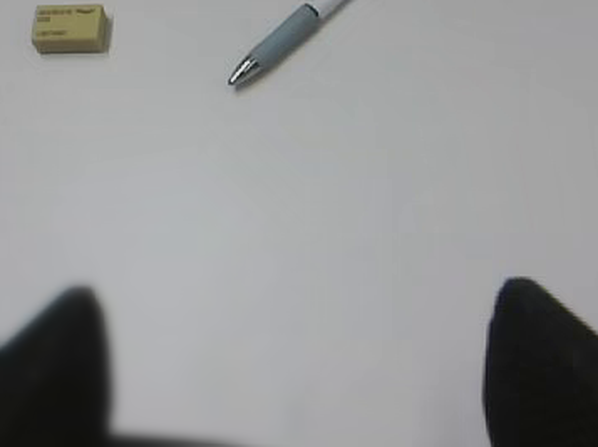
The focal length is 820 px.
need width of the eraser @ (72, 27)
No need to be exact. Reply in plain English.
2 centimetres or so.
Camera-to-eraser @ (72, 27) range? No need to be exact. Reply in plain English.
39 centimetres, roughly.
